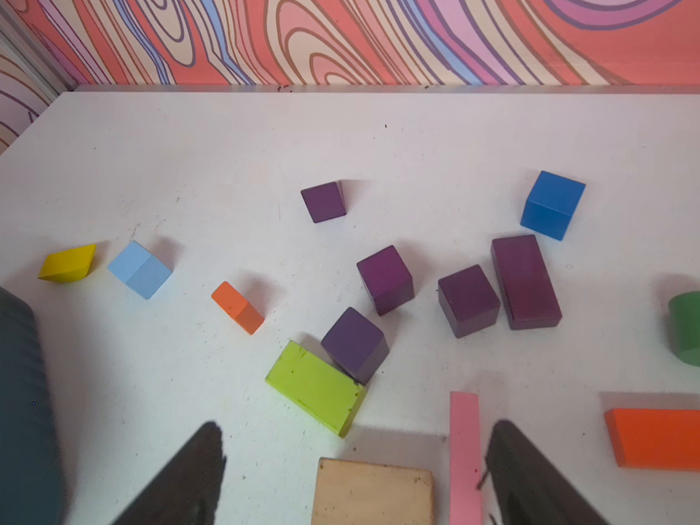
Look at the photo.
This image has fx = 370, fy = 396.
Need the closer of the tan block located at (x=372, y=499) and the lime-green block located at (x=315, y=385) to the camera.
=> The tan block.
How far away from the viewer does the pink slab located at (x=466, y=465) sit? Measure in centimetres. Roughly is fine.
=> 19 centimetres.
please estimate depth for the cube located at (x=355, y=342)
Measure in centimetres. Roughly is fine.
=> 23 centimetres.
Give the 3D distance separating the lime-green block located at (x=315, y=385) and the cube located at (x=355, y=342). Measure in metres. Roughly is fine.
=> 0.04 metres.
